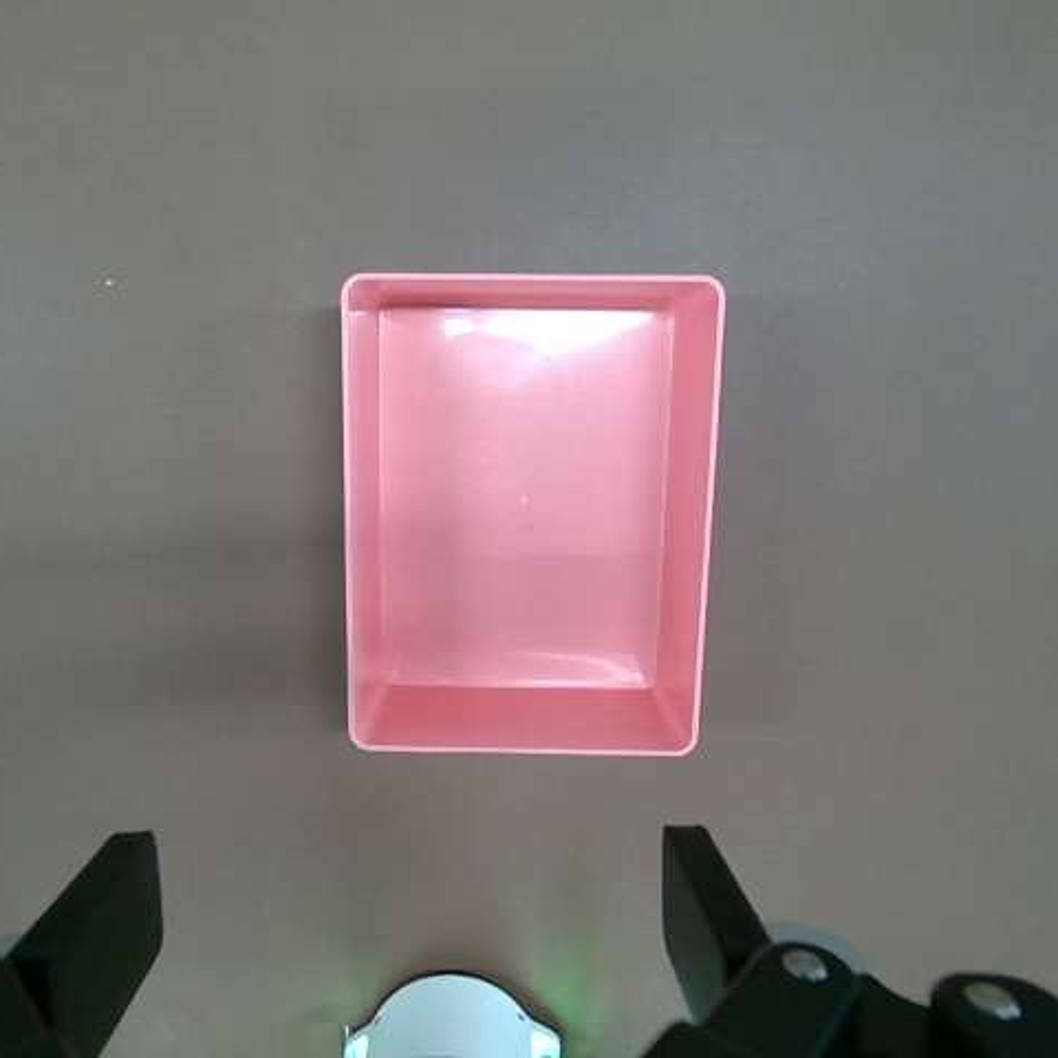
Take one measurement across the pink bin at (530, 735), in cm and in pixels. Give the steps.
Actual size ≈ 32.5 cm
Edges: (529, 752), (532, 276)
Size in the image = √((532 − 529)² + (752 − 276)²) = 476 px
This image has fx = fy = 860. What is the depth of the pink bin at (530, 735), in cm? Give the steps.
Distance from the camera = focal length × actual size / size in the image = 860 × 32.5 / 476 = 58.7 cm
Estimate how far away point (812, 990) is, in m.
0.099
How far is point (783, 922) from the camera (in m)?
0.721
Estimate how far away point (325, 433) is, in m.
0.652
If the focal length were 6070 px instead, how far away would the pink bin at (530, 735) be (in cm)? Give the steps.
Distance from the camera = focal length × actual size / size in the image = 6070 × 32.5 / 476 = 414.4 cm
